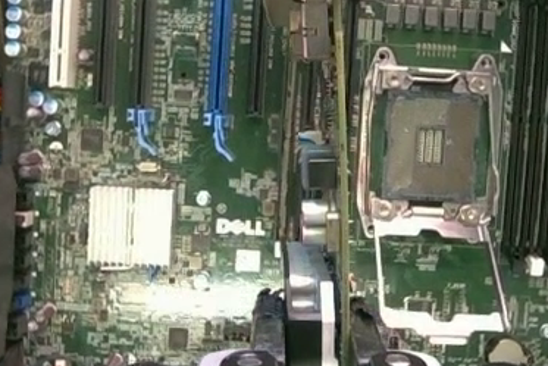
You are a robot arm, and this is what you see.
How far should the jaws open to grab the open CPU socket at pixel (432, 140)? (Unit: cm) Measured across, the open CPU socket at pixel (432, 140) comes to 7.6 cm.
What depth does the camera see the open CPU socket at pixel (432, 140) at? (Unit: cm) Measured from the camera, the open CPU socket at pixel (432, 140) is 31.4 cm away.
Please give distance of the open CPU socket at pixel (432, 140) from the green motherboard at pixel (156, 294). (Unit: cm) The open CPU socket at pixel (432, 140) and the green motherboard at pixel (156, 294) sit about 17.3 cm from each other.
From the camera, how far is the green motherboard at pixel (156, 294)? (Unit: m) The camera is separated from the green motherboard at pixel (156, 294) by 0.316 m.
